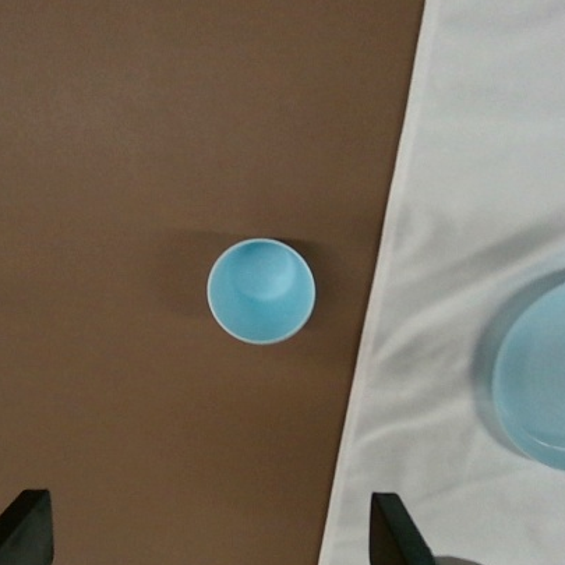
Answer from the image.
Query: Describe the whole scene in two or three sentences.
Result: A small, round, light-blue container that is open at the top sits on a plain brown surface. To the right, a white cloth covers the surface, and a larger light-blue round dish sits on it, partly cut off by the edge of the photo. Two dark gripper fingers show at the bottom.
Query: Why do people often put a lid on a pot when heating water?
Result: A lid keeps heat in, so the water boils faster.
Query: lateral offset of the point located at x=260, y=290 from the gripper fingers? Measure in meters. A rough figure will do.
Result: right 0.02 meters
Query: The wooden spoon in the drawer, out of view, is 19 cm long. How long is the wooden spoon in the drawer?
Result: 19 cm
Query: In the end effector's frame, what's the up/down move from the current aim to the point located at x=260, y=290? Measure in meters. A rough figure will do.
Result: up 0.06 meters
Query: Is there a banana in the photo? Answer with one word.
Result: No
